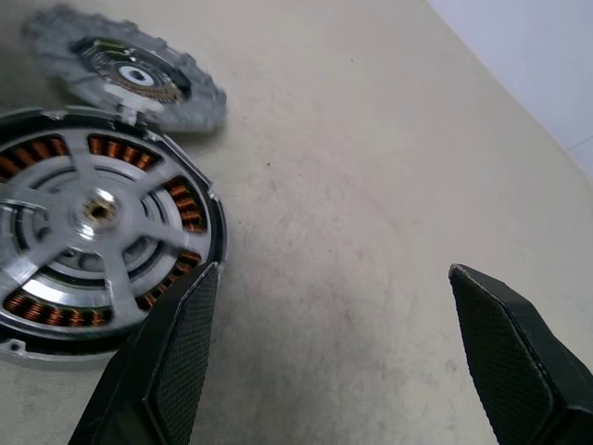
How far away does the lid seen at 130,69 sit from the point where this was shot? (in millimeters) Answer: It's roughly 163mm from the lens.
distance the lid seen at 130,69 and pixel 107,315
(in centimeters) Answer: Estimated: 11.4cm.
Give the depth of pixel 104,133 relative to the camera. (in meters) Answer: Around 0.129m.
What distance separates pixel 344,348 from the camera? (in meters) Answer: About 0.167m from the camera.
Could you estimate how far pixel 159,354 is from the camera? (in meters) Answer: Pixel 159,354 sits about 0.066m away.
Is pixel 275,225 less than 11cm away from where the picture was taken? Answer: no
